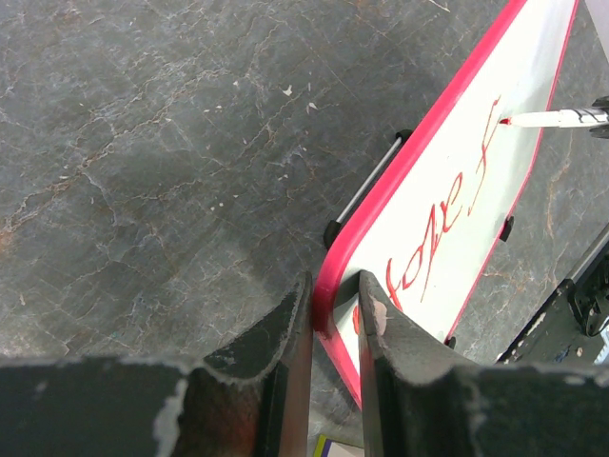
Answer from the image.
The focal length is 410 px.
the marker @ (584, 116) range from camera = 9.1 inches.
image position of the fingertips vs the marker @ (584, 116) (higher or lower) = Lower.
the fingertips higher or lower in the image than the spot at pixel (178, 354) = Higher.
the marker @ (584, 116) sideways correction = Right by 5.5 inches.
